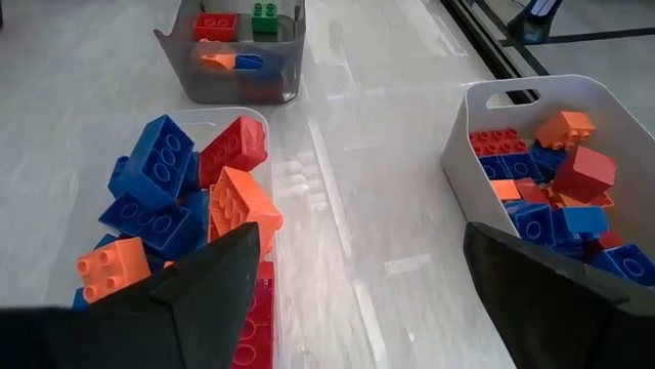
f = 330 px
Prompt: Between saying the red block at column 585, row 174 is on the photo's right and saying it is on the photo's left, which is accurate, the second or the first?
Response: The first.

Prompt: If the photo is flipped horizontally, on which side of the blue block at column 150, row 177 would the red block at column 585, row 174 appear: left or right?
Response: Left.

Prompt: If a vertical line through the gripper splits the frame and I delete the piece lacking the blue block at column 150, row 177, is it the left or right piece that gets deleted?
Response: Right.

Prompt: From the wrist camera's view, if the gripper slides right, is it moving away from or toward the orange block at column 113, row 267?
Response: Away from.

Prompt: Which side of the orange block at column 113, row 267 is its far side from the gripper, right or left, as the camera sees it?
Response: Left.

